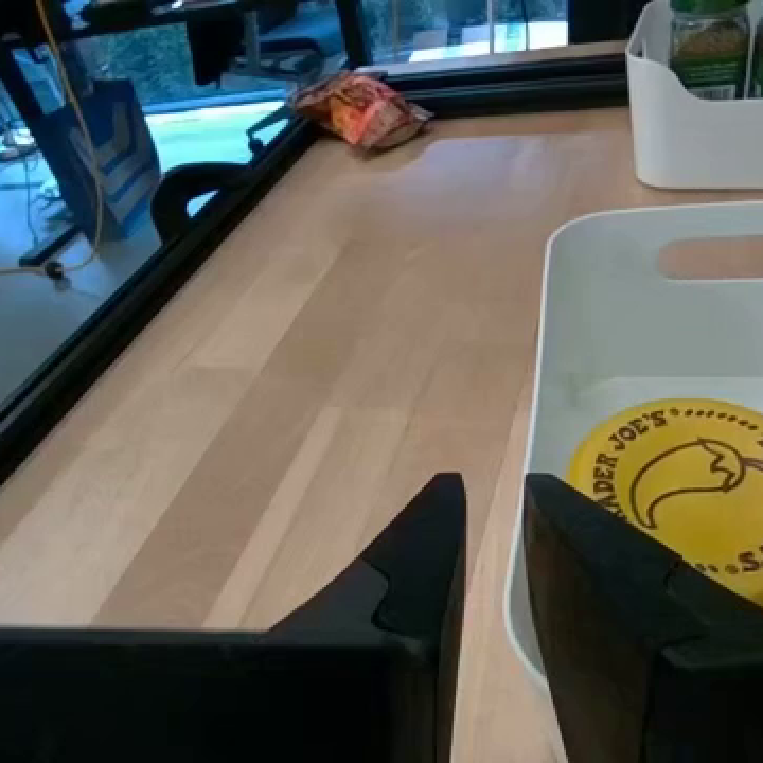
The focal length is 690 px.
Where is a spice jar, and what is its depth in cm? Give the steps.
Location: (708, 34)
Opposite edges: (670, 49), (749, 49)
Span in the image = 749 - 670 = 79 px
Physical span: about 4.3 cm
Depth = focal length * physical span / span in the image = 690 * 4.3 / 79 = 37.6 cm
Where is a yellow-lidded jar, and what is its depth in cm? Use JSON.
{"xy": [694, 467], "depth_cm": 12.8}
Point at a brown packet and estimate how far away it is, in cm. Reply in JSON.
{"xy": [350, 102], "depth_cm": 59.1}
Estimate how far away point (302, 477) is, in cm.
30.3
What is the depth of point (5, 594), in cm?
28.2
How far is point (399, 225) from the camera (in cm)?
46.5
